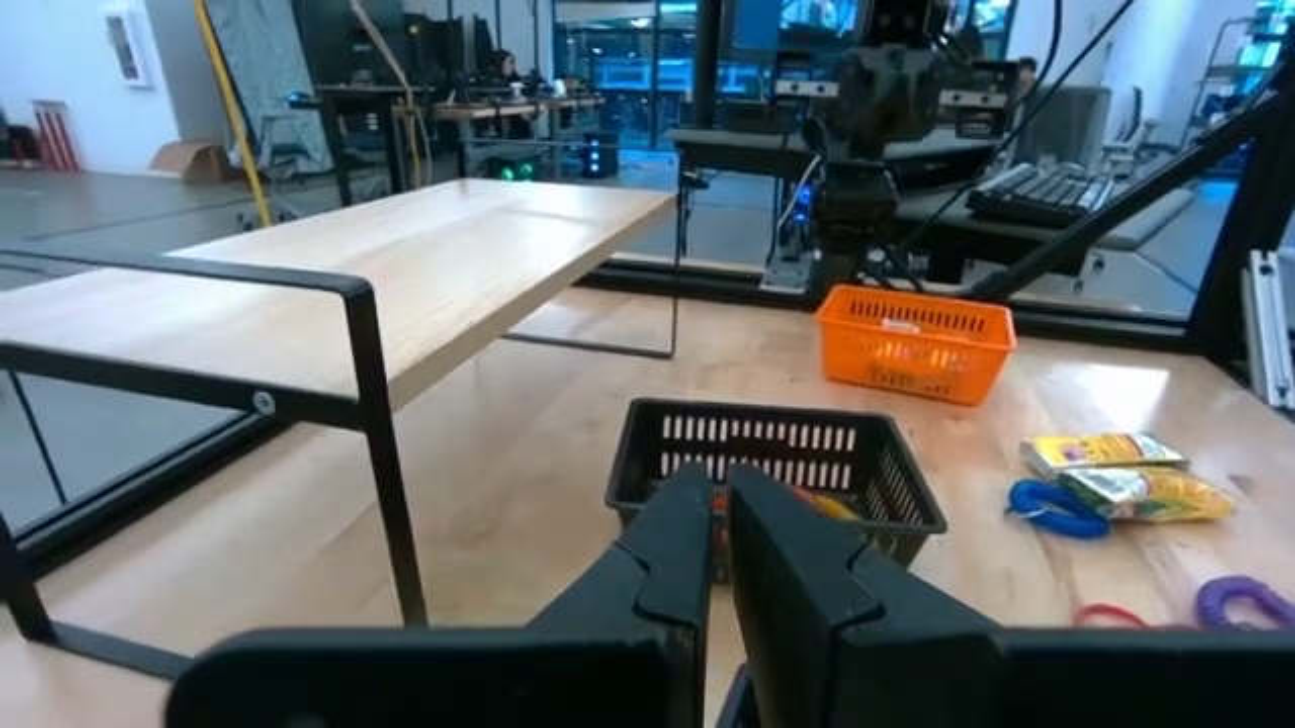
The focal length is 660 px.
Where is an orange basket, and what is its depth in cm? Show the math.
Position in the image: (919, 344)
Edge pixels: (820, 330), (1006, 359)
Span in pixels = sqrt((1006 - 820)^2 + (359 - 330)^2) = 188 px
Real span ≈ 14.3 cm
Depth = focal length * real span / span in pixels = 660 * 14.3 / 188 = 50.2 cm
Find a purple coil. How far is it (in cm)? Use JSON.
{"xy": [1229, 587], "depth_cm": 33.0}
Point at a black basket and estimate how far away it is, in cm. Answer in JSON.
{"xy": [834, 453], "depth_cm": 39.3}
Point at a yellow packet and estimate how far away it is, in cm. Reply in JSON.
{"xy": [1130, 494], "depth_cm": 37.2}
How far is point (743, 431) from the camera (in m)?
0.397
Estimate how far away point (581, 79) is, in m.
3.846
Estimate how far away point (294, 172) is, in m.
3.725
